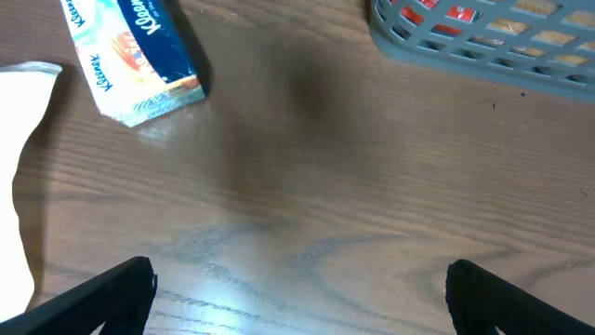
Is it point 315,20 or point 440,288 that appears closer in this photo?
point 440,288

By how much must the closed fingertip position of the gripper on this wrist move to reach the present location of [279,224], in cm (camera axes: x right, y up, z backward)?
(-1.7, -1.7, -17.3)

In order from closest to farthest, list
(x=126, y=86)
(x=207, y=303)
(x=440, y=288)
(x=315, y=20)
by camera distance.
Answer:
(x=126, y=86), (x=207, y=303), (x=440, y=288), (x=315, y=20)

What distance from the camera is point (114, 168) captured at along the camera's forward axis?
260mm

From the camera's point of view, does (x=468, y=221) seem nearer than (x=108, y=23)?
No

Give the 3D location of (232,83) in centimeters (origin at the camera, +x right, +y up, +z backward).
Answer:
(-6.3, 8.0, -28.6)

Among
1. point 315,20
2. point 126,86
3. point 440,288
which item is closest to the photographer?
point 126,86

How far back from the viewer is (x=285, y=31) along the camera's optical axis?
302 millimetres

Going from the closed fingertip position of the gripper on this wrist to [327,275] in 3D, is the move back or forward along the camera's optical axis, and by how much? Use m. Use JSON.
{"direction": "forward", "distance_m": 0.171}

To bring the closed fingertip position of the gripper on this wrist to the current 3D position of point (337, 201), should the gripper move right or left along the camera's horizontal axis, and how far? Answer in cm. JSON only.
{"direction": "right", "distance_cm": 3.6}

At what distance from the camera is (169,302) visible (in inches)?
9.75

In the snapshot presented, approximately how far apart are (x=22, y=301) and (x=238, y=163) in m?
0.194

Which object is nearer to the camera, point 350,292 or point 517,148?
point 350,292

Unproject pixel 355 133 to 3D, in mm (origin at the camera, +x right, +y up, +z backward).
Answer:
(54, 33, -292)

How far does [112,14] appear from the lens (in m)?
0.222

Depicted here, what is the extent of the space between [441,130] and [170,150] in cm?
26.0

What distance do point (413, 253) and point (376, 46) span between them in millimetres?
208

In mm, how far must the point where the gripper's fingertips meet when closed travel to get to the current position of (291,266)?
177

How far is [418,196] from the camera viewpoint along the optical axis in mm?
288

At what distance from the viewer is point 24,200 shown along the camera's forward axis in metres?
0.248

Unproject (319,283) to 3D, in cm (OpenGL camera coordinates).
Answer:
(1.7, -10.1, -26.4)

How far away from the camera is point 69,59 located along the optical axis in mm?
271

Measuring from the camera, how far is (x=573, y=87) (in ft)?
0.986

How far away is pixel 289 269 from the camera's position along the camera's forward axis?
263mm

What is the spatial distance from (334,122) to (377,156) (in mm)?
53

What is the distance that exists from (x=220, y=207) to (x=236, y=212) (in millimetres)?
14

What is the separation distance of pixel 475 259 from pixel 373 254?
0.101 m
